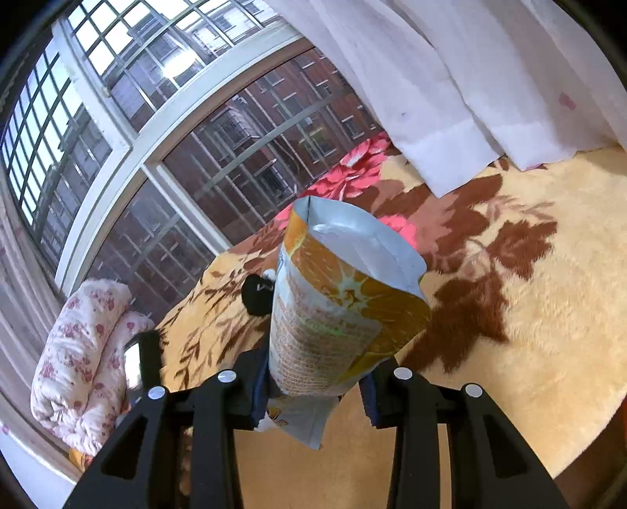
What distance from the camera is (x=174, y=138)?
49.1cm

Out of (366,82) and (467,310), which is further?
(366,82)

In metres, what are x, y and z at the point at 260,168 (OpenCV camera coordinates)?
(-0.176, -0.329, 0.704)

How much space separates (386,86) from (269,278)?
15.04 inches

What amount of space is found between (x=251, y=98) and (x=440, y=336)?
770mm

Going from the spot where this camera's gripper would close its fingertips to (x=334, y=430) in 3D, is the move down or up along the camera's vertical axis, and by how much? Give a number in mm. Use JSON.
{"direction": "down", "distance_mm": 88}

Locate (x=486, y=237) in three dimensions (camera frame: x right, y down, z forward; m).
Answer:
(0.190, -0.038, 0.218)

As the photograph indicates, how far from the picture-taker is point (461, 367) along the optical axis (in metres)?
0.13

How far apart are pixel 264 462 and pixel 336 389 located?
0.16m

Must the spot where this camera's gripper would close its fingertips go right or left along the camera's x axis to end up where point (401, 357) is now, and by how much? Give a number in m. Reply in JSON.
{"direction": "right", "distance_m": 0.067}

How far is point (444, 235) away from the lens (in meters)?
0.27

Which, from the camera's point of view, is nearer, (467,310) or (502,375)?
(502,375)

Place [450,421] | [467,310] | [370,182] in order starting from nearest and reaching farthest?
[450,421] → [467,310] → [370,182]

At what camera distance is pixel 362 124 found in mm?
658

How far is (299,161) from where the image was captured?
2.321 feet

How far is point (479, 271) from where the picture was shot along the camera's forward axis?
7.37 inches

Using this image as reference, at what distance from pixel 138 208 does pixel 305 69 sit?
0.75 metres

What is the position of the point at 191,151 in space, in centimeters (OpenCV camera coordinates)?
(-40.4, -38.9, 63.1)

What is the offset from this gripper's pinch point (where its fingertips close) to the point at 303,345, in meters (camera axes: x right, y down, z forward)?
(-0.005, -0.016, -0.063)

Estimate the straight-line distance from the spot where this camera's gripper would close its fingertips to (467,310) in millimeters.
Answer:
126

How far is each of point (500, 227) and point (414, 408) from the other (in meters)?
0.26

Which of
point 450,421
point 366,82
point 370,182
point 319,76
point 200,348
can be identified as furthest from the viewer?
point 319,76

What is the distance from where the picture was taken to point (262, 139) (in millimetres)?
656

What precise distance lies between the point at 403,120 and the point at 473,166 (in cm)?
13.9

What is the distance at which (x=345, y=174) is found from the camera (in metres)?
0.58

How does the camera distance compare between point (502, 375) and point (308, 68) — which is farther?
point (308, 68)

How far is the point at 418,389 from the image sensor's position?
0.07 meters
